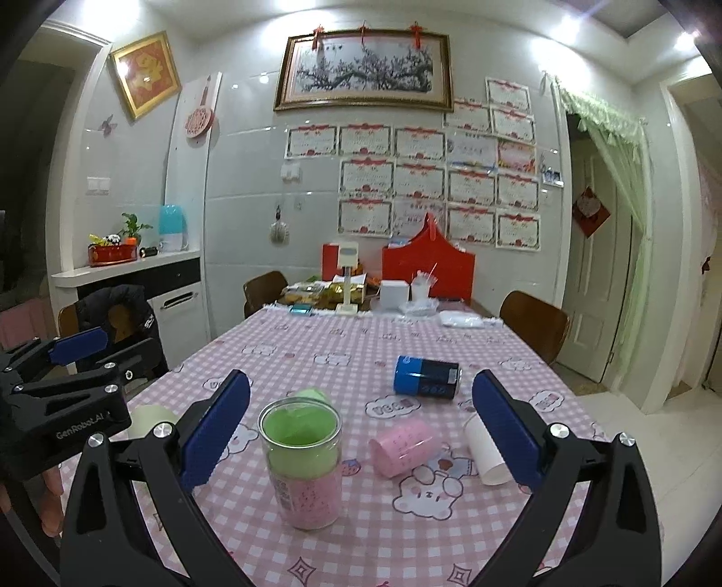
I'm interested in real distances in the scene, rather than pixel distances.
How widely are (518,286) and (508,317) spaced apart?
43.0 centimetres

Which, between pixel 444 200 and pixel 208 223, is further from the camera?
pixel 208 223

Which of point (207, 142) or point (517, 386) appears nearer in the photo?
point (517, 386)

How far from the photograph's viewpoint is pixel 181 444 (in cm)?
6.2

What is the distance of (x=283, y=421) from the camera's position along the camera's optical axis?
0.218m

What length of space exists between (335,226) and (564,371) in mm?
2186

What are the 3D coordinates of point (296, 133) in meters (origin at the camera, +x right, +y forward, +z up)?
(-0.341, 1.288, 0.860)

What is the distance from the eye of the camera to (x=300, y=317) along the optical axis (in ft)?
2.819

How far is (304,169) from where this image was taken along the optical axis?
4.357 ft

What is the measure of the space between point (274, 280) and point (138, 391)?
2.503 feet

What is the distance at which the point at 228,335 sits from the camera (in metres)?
0.668

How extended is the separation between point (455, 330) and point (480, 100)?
4.118 feet

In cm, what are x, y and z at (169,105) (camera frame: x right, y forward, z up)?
(-126.9, 119.8, 125.7)

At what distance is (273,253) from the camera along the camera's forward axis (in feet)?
4.742

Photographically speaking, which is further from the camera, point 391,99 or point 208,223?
point 208,223

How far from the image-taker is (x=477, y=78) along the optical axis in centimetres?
110.1

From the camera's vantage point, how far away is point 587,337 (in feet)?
5.641
